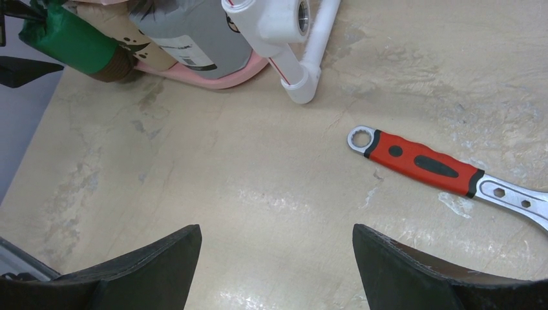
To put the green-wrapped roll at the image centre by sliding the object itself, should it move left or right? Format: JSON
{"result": "right"}

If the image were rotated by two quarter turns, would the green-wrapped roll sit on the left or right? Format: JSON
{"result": "right"}

